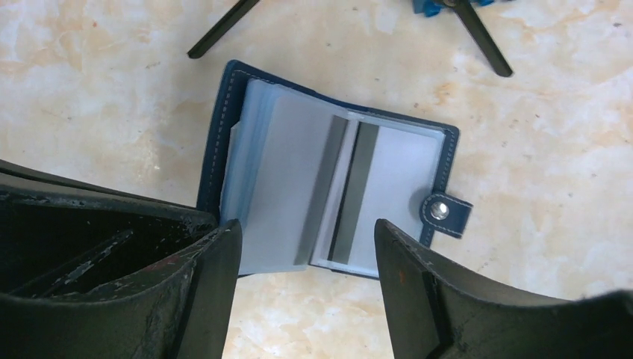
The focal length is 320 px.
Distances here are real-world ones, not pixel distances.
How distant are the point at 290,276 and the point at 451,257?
4.12 inches

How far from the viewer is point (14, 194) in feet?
0.279

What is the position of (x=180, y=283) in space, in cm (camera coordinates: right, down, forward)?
(-3.4, 2.5, 7.9)

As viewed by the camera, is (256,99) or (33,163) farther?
(33,163)

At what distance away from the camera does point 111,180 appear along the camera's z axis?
20.1cm

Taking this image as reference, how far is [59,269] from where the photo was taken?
0.329 ft

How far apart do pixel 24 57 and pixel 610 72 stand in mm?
356

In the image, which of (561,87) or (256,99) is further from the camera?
(561,87)

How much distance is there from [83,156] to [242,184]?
130mm

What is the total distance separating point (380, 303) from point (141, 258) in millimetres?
149

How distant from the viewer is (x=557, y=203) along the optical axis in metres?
0.204

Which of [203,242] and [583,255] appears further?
[583,255]

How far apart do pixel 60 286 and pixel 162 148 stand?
0.372 feet

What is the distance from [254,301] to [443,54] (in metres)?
0.194

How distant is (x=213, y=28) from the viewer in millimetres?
181

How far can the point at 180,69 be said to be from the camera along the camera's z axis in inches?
7.63

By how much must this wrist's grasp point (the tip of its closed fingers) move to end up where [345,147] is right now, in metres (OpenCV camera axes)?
(0.021, -0.040, 0.040)

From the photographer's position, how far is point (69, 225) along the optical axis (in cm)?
9.9

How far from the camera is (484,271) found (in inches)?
8.21

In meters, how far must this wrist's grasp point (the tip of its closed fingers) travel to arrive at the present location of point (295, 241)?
0.025

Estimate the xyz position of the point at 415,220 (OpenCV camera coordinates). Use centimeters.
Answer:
(6.0, 2.3, 19.5)

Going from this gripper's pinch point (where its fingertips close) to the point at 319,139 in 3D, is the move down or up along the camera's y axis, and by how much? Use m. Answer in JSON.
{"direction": "up", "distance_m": 0.040}

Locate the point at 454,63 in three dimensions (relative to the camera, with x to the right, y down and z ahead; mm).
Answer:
(83, -72, 194)

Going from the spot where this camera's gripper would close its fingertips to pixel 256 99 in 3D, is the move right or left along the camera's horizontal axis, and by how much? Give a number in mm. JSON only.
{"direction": "left", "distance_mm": 20}

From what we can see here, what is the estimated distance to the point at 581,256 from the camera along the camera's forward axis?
0.208m
